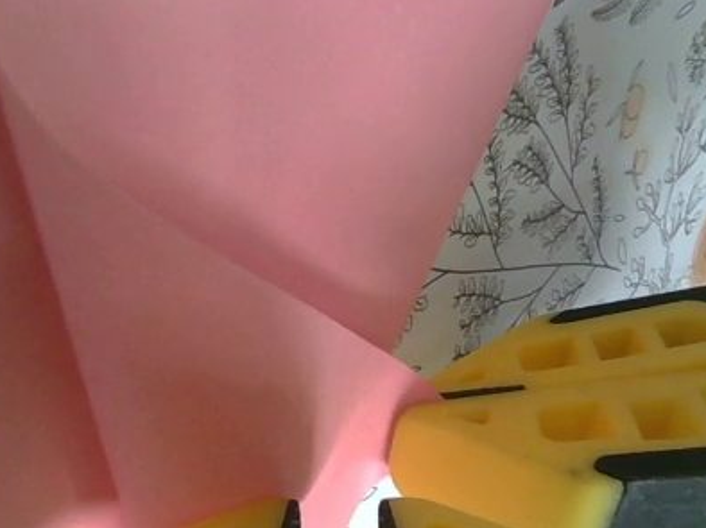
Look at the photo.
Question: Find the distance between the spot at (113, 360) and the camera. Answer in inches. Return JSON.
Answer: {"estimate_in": 3.4}

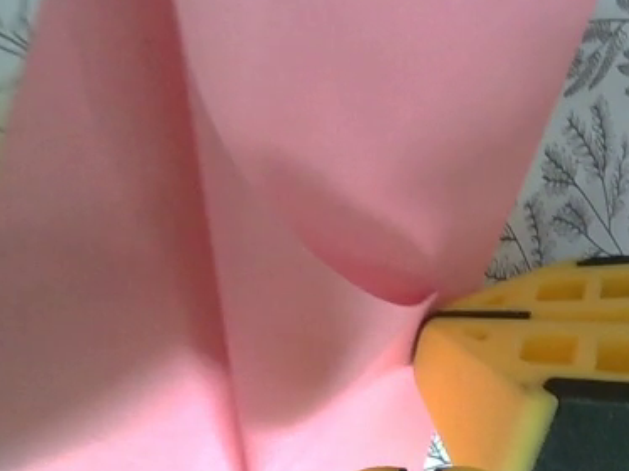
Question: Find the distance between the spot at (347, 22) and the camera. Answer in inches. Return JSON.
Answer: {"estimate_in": 4.2}

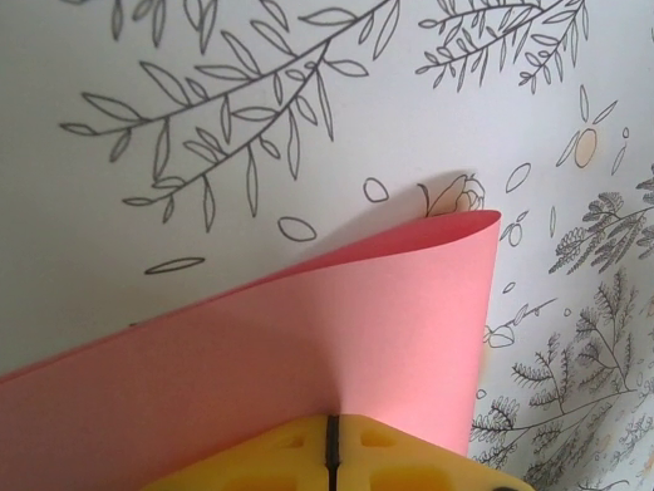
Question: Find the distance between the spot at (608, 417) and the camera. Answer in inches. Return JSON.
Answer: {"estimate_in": 7.7}

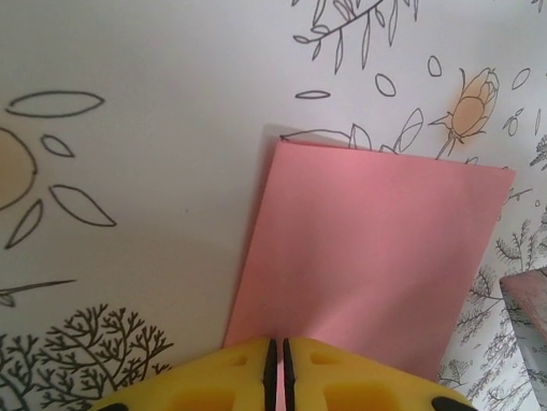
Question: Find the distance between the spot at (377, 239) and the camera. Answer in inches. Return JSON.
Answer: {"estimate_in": 4.0}

